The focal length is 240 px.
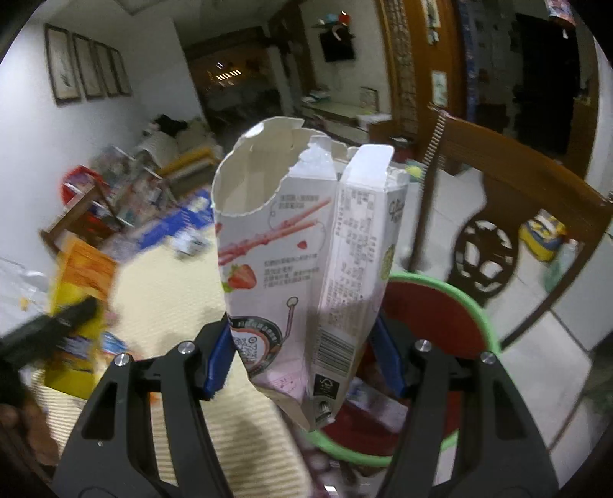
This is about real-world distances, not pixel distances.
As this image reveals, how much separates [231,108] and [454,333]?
566.7 centimetres

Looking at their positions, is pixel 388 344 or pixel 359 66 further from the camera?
pixel 359 66

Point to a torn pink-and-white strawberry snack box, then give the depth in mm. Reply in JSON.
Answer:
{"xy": [302, 245], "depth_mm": 80}

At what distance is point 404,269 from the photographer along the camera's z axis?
0.63 m

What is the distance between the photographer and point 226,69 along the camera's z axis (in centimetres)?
395.8

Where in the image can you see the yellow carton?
[71, 377]

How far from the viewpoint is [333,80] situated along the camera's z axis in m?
2.84

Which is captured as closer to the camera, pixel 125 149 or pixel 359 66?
pixel 125 149

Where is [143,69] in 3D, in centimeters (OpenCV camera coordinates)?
(-231.3, -246.1, 209.8)

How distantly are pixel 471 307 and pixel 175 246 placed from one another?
54.1cm

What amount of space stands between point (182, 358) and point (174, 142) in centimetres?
346.1

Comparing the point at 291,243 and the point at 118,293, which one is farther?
the point at 118,293

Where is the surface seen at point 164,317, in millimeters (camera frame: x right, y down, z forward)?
(-259, 144, 365)

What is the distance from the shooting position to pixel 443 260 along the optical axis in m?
1.22

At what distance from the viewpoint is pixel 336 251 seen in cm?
8.3

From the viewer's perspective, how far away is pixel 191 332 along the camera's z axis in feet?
1.10

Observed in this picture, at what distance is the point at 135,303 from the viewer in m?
0.40

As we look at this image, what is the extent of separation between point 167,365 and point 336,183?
0.09 m

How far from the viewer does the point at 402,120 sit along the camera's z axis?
2056mm
